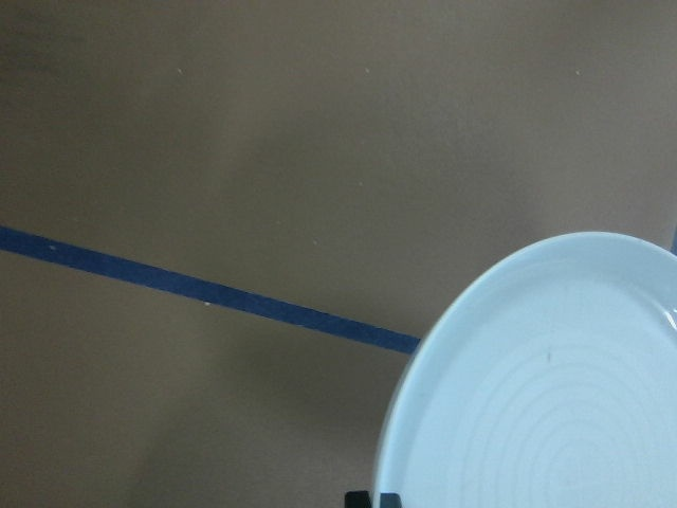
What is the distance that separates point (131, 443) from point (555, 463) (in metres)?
0.181

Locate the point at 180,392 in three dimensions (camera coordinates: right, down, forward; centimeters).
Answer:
(-7.4, 6.3, 23.0)

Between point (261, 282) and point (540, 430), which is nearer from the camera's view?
point (540, 430)

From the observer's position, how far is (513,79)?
0.917 feet

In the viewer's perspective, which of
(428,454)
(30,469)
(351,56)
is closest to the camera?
(428,454)

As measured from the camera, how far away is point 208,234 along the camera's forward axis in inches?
9.14

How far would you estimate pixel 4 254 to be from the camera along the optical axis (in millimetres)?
208

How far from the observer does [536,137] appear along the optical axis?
0.934 feet

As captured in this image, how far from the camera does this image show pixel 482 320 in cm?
18.3

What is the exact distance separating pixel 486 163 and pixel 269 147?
0.122 metres

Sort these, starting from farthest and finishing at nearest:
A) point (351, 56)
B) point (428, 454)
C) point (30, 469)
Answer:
point (351, 56) → point (30, 469) → point (428, 454)

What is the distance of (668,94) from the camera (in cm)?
31.3

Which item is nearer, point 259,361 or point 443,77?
point 259,361

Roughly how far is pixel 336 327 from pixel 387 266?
42 millimetres

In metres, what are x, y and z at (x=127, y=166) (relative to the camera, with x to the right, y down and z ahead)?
(-0.095, -0.041, 0.221)

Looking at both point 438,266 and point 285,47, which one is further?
point 438,266

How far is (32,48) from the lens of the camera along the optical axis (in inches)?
8.26

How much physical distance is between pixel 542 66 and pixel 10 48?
0.270m

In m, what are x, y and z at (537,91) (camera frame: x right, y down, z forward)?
(0.115, -0.096, 0.284)

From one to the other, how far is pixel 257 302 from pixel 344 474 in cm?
10.0

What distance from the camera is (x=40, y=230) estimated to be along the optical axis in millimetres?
212

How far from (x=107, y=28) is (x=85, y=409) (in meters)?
0.170

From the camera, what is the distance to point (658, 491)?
0.201m
